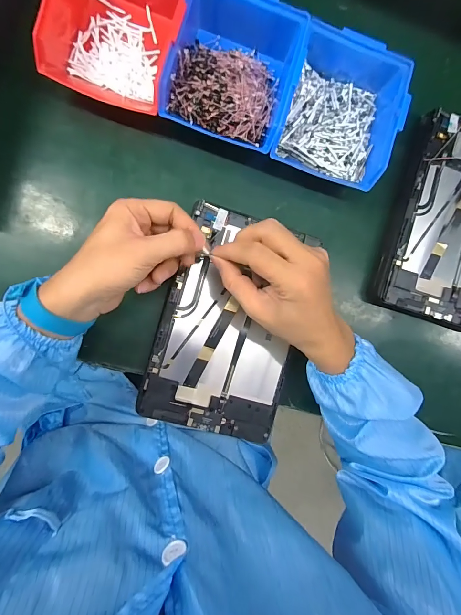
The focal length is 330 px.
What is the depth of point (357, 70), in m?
0.332
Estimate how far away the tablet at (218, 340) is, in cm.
36.4
